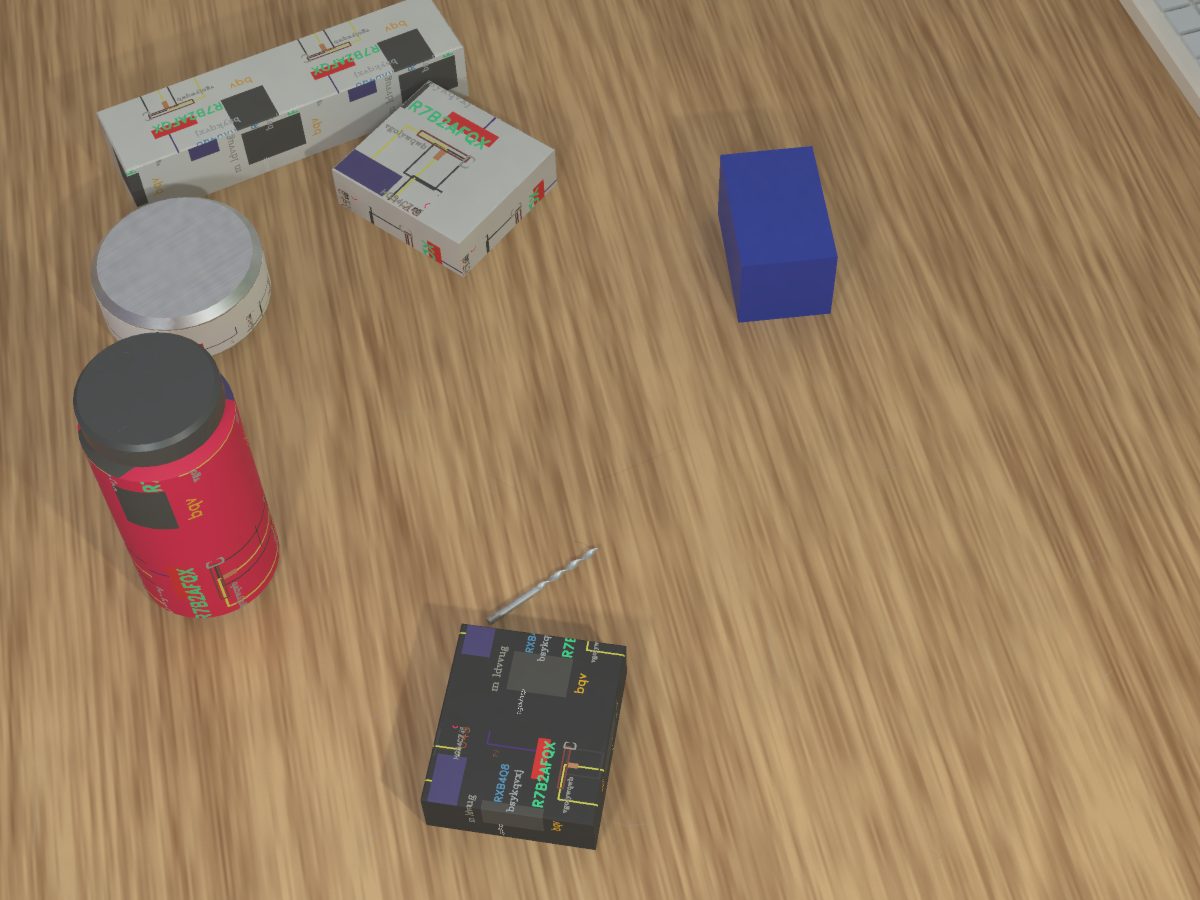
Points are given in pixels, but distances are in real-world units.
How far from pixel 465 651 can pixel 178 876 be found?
0.499 ft

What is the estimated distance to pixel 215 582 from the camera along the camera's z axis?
0.840 meters

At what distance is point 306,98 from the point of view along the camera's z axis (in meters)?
0.998

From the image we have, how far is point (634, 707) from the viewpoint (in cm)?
84.0

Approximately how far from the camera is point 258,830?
0.812 metres

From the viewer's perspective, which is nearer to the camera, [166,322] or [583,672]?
[583,672]

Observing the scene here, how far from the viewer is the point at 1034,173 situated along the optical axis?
100.8cm

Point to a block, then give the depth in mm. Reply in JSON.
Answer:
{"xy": [776, 234], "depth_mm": 931}

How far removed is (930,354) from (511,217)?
22.6 cm

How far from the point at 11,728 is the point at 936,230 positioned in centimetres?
51.5

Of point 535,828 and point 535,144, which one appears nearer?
point 535,828

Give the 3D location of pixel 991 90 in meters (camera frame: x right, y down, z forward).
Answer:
(0.214, -0.196, 1.042)

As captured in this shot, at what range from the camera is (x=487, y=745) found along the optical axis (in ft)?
2.628

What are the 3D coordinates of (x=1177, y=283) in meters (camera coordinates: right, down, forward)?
(0.292, -0.084, 0.965)

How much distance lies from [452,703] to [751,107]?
1.308 ft

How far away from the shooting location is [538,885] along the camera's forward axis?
795 millimetres

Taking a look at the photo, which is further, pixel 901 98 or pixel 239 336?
pixel 901 98

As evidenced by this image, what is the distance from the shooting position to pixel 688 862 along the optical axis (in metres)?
0.799
